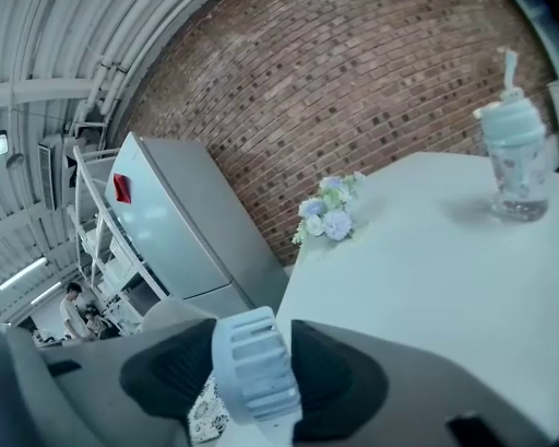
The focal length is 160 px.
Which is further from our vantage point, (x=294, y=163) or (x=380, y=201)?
(x=294, y=163)

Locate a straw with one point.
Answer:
(511, 69)

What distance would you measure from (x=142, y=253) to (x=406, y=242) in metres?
1.18

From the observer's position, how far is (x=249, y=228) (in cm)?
108.0

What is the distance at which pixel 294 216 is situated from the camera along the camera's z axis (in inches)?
45.81

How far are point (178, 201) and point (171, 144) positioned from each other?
0.39m

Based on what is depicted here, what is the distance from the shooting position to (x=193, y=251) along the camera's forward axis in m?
0.67

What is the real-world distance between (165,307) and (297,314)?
2.275 ft

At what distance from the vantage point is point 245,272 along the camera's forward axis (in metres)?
0.82

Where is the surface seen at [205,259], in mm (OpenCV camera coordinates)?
(-323, 158, 668)

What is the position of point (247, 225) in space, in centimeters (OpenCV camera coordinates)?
(-21.2, 1.3, 107.2)

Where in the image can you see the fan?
(256, 368)

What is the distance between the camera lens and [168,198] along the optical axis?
1.963 feet

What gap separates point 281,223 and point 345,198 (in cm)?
84.7

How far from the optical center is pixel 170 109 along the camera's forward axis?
104.6 centimetres

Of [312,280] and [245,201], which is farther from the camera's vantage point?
[245,201]

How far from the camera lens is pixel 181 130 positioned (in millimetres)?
1098

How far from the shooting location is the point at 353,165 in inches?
37.92

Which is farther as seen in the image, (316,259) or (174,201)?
(174,201)
